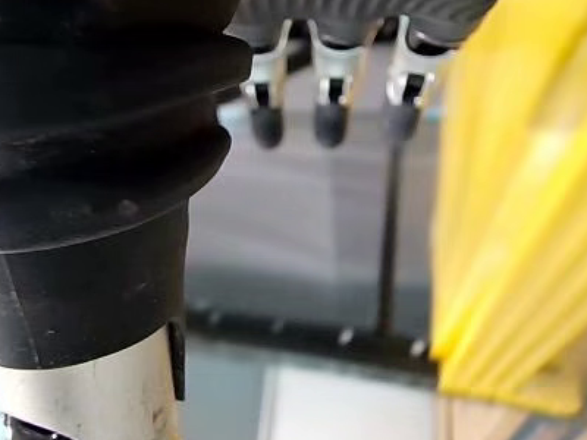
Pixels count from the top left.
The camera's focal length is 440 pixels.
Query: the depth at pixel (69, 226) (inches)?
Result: roughly 2.4 in
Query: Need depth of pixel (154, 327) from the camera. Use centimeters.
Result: roughly 8.4 cm
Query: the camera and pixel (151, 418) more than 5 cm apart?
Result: yes
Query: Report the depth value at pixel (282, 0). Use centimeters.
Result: roughly 9.8 cm
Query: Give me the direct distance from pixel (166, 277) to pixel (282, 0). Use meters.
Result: roughly 0.066 m
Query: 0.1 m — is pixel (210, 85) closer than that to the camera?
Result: yes
